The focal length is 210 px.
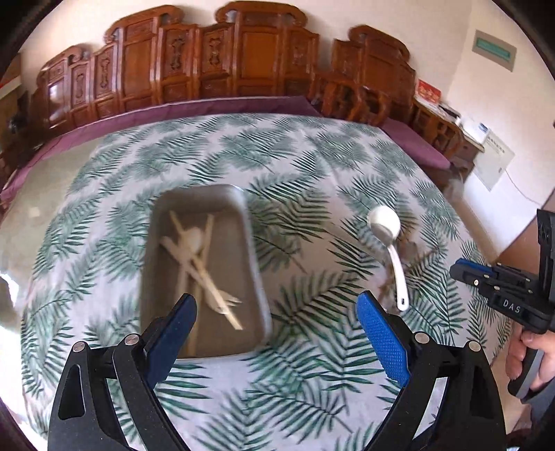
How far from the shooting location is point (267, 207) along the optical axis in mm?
329

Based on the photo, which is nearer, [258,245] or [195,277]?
[195,277]

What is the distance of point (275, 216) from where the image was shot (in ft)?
1.053

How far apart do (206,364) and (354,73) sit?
1533 mm

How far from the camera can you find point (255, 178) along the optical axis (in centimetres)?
37.2

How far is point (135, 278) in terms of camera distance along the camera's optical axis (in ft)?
0.747

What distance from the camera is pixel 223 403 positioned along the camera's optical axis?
160 mm

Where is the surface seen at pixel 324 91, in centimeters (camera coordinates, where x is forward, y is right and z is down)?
(89.2, 24.3, -74.2)

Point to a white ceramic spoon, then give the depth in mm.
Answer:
(388, 243), 297 mm

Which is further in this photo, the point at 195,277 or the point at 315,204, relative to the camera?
the point at 315,204

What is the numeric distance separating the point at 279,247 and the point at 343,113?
790 millimetres

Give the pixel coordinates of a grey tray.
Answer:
(255, 277)

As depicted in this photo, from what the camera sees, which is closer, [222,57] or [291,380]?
[291,380]

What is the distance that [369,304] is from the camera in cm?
10.2

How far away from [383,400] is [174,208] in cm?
36.5

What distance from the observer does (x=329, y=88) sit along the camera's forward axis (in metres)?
0.837

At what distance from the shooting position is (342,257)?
0.291 metres

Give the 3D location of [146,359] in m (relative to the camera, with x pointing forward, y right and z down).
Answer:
(0.062, -0.051, 0.049)

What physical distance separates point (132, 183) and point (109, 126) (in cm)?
83.9
